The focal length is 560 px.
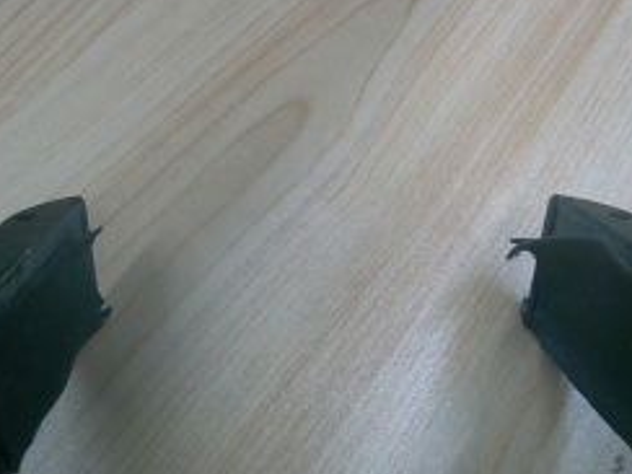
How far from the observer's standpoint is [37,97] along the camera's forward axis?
0.12m

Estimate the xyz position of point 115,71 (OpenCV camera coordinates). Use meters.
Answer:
(-0.045, -0.037, 0.122)

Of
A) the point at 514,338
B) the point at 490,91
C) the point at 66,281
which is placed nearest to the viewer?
the point at 66,281

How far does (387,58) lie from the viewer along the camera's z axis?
0.423ft

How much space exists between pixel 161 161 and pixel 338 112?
39 mm

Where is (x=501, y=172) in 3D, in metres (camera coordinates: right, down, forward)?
(0.038, -0.013, 0.119)

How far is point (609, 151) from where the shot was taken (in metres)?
0.12

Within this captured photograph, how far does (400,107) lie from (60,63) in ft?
0.25

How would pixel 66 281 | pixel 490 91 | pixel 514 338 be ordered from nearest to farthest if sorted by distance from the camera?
pixel 66 281 < pixel 514 338 < pixel 490 91

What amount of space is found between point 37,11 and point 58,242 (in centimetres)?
7.7

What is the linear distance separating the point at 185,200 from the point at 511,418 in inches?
2.83

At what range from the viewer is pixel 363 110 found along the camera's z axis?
0.12 meters

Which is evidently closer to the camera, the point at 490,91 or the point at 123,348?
the point at 123,348

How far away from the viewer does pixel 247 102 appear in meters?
0.12

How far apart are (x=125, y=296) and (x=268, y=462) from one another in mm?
39

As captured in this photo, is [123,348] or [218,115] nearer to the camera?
[123,348]

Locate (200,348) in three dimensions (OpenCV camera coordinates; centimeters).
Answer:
(-2.1, 2.0, 9.9)

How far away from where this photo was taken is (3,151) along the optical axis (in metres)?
0.11

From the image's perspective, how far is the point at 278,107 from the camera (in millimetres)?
121

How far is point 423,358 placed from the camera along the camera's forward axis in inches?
4.00

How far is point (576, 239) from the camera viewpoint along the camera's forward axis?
85 millimetres

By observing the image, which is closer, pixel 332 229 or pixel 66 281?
pixel 66 281
